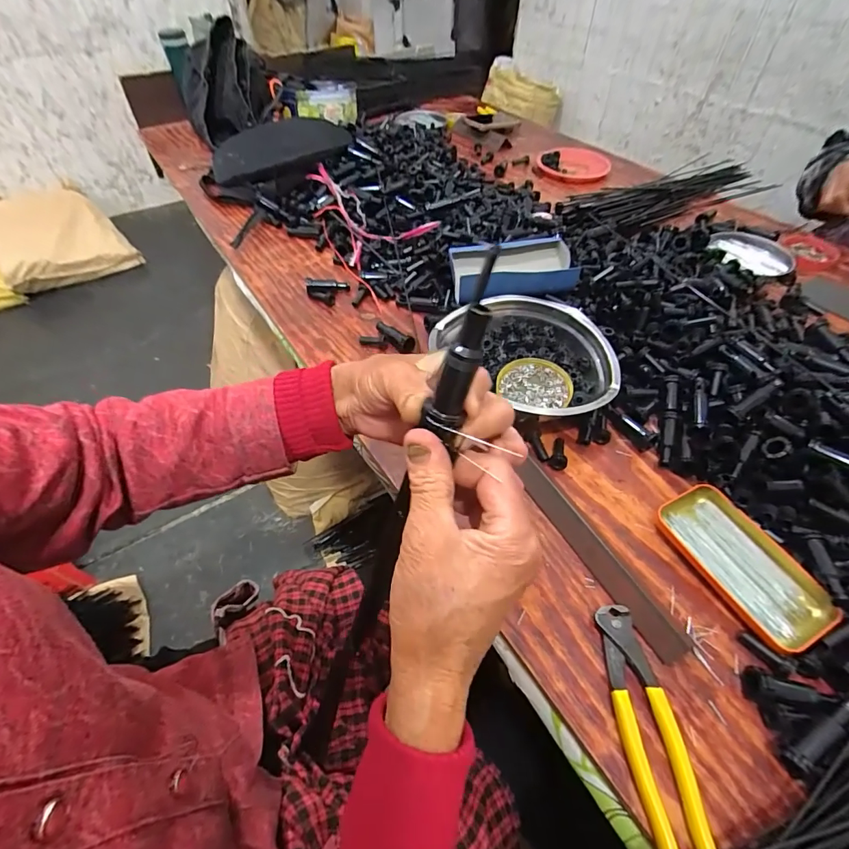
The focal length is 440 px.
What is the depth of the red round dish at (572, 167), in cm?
100.8
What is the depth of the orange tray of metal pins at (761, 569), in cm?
39.7
